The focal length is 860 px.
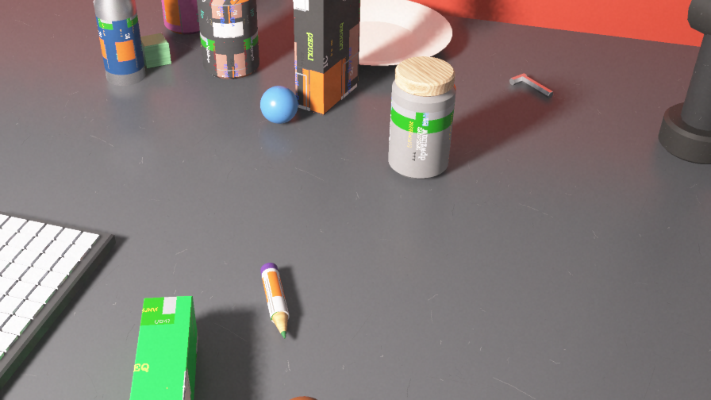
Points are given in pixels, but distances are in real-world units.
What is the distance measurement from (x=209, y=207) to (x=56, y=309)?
19.1 cm

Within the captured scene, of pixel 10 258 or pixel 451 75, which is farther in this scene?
pixel 451 75

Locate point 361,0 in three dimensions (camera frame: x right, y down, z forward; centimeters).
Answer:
(0.8, -28.2, 121.5)

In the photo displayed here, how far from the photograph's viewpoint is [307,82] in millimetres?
987

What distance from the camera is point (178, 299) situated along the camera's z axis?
26.93 inches

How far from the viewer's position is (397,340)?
721 millimetres

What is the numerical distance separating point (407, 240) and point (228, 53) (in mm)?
366

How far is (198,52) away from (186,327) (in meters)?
0.549

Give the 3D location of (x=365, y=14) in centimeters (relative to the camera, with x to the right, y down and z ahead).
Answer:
(1.4, -25.9, 120.3)

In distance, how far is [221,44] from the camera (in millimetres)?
1031

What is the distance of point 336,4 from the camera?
0.944 m

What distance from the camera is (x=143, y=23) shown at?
3.889ft

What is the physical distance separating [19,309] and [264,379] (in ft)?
0.712

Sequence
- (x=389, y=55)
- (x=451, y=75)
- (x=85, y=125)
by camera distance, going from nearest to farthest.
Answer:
(x=451, y=75) < (x=85, y=125) < (x=389, y=55)

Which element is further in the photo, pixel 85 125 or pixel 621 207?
pixel 85 125

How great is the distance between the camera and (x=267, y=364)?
0.696 m

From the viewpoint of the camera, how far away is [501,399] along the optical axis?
67.2 centimetres
